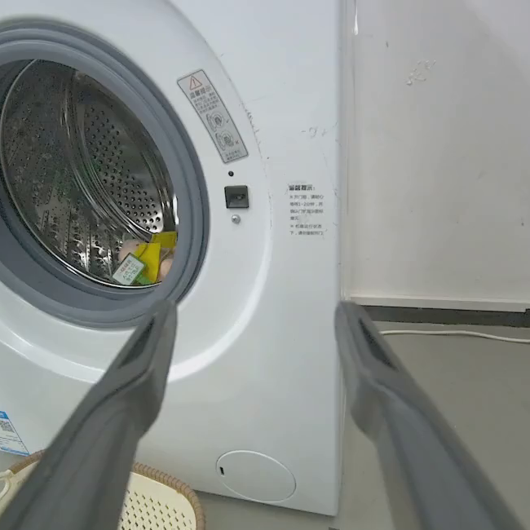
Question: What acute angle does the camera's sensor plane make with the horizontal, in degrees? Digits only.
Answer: 64

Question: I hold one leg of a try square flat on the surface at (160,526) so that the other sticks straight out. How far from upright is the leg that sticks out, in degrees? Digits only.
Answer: 80

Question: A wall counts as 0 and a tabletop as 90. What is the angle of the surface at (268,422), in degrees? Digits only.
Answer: 1

